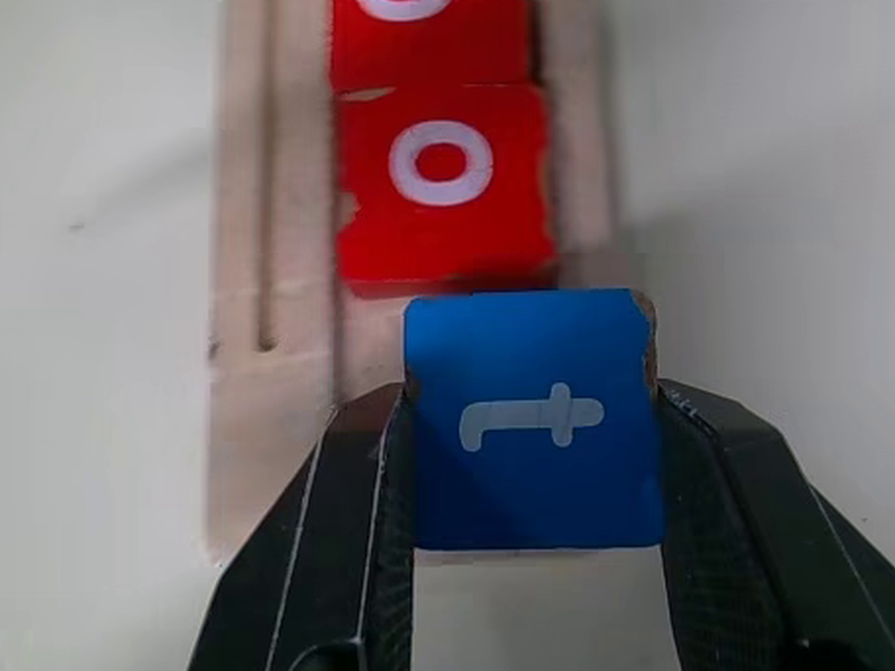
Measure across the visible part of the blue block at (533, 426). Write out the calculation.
Physical span: about 3.1 cm
Edge pixels: (526, 292), (540, 549)
Apparent span = sqrt((540 - 526)^2 + (549 - 292)^2) = 257 px
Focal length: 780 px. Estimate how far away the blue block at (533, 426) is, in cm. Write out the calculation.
Distance from the camera = focal length * physical span / apparent span = 780 * 3.1 / 257 = 9.4 cm
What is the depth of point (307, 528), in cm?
6.9
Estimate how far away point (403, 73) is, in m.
0.127
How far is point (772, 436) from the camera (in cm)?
7.6
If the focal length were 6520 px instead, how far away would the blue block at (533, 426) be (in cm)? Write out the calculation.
Distance from the camera = focal length * physical span / apparent span = 6520 * 3.1 / 257 = 78.6 cm
